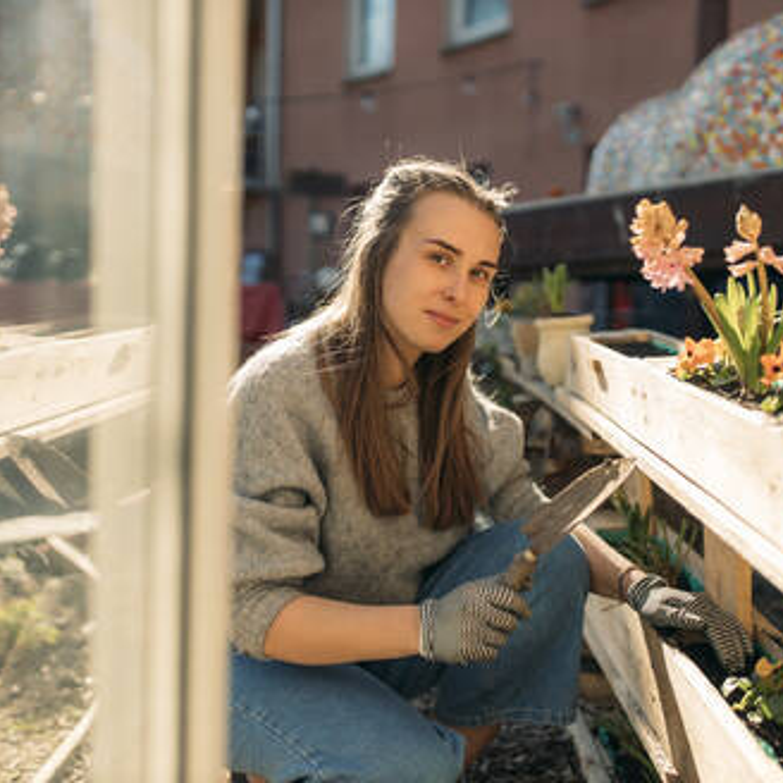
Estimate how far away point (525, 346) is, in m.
3.168
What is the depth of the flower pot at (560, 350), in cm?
281.4
